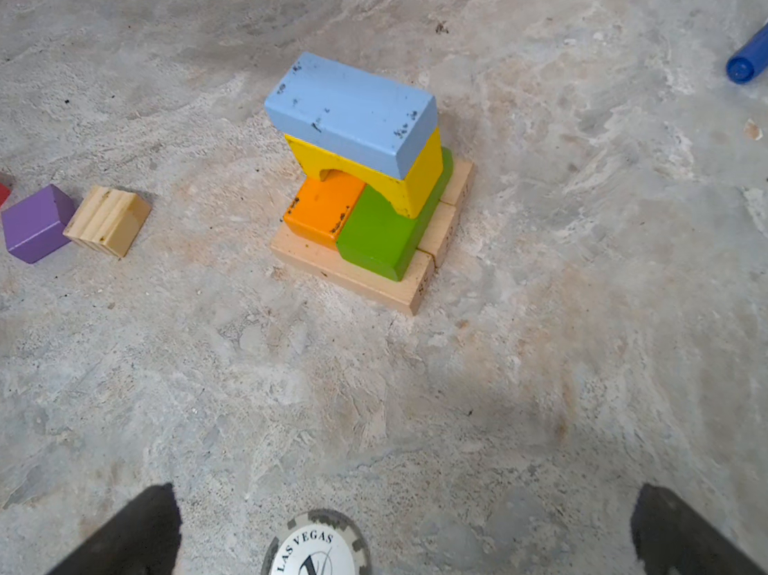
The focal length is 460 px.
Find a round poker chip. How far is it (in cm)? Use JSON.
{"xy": [317, 563], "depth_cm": 17.2}
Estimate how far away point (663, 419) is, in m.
0.178
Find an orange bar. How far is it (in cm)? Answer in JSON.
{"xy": [326, 197], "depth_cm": 21.1}
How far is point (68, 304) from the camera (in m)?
0.241
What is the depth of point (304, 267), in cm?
22.6
